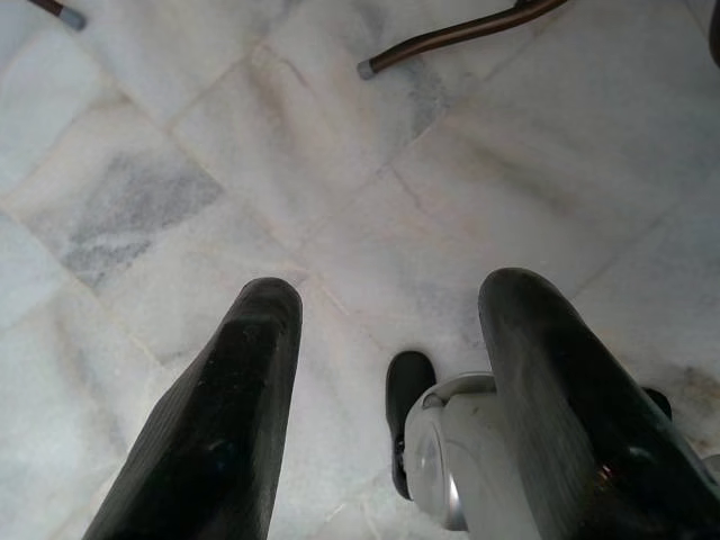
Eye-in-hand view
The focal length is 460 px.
Operator: How far are the spot at pixel (414, 111) and the spot at pixel (158, 217) from each other? I need it in mm.
Robot: 409mm
Operator: How far are the spot at pixel (385, 399) and the spot at pixel (389, 199) from each other? I need it in mm.
Robot: 283mm
Operator: How far are the spot at pixel (115, 245) and the spot at pixel (246, 272) from each other? I need it in mm.
Robot: 202mm
